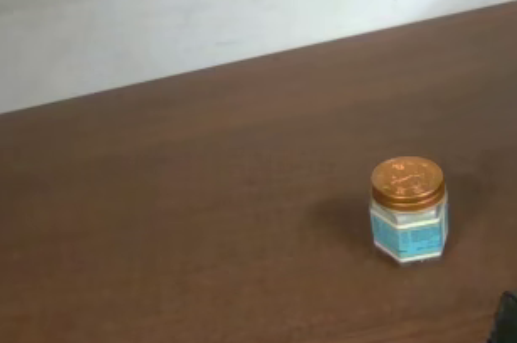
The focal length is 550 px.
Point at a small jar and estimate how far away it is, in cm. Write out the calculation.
Location: (410, 219)
Endpoints: (409, 157), (409, 261)
Size in pixels = 261 - 157 = 104 px
Real size ≈ 6.0 cm
Depth = focal length * real size / size in pixels = 550 * 6.0 / 104 = 31.7 cm
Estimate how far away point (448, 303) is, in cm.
29.1
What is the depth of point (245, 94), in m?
0.553
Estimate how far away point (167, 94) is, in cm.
59.6
